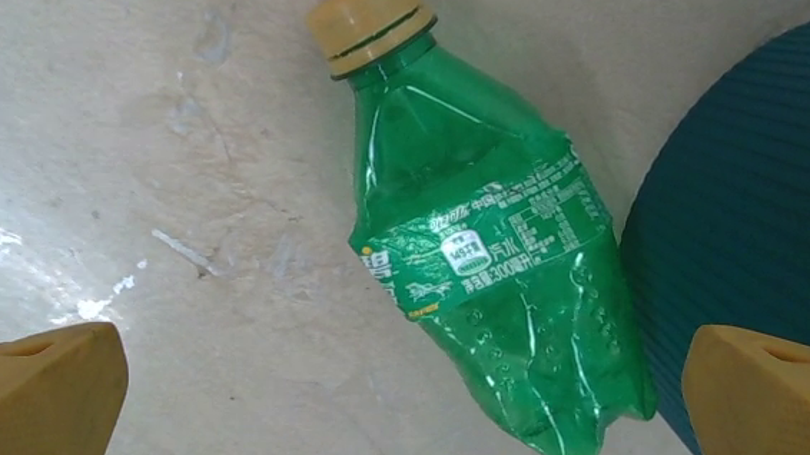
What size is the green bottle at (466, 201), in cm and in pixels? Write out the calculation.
Real span ≈ 15.3 cm
Edge pixels: (313, 10), (639, 417)
Span in the image = √((639 - 313)² + (417 - 10)²) = 521 px
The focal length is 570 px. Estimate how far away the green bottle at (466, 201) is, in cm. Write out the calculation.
Distance = focal length × real span / span in the image = 570 × 15.3 / 521 = 16.7 cm
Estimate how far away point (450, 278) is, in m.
0.158
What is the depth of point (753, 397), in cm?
7.7
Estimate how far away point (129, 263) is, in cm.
16.7
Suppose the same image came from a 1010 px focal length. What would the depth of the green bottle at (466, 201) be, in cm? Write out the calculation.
Distance = focal length × real span / span in the image = 1010 × 15.3 / 521 = 29.7 cm
